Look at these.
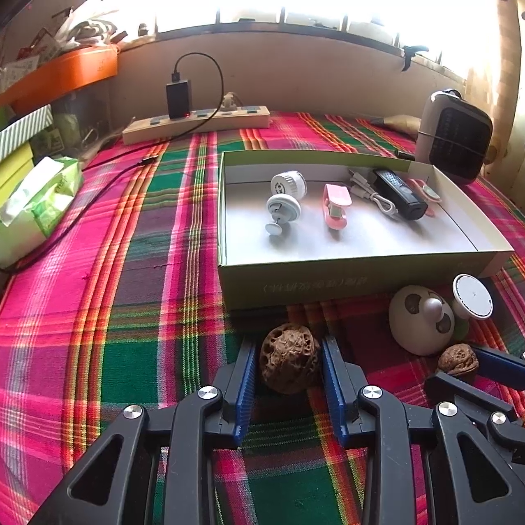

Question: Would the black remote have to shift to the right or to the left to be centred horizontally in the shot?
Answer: Left.

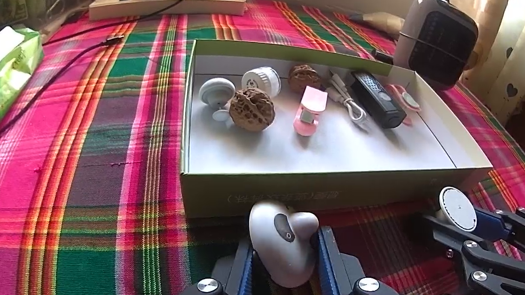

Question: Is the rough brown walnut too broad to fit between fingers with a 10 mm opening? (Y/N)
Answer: Y.

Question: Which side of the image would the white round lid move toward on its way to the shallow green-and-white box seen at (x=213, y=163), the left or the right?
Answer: Left.

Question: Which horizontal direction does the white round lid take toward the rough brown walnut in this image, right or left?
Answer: Left.

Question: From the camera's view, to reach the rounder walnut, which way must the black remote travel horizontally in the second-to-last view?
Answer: Left.

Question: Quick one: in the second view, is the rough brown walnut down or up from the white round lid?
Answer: Up.

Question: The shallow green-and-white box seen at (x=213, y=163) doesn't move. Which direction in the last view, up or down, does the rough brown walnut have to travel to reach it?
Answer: Down.

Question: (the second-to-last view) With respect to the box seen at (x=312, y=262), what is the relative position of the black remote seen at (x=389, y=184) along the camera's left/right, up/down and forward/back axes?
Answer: 86 mm to the right, then 83 mm up, then 97 mm forward.

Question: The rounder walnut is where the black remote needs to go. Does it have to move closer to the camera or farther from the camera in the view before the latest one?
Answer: Closer.

